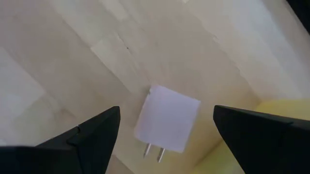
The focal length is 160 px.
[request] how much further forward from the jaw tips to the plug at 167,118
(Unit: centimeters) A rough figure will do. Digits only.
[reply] 3
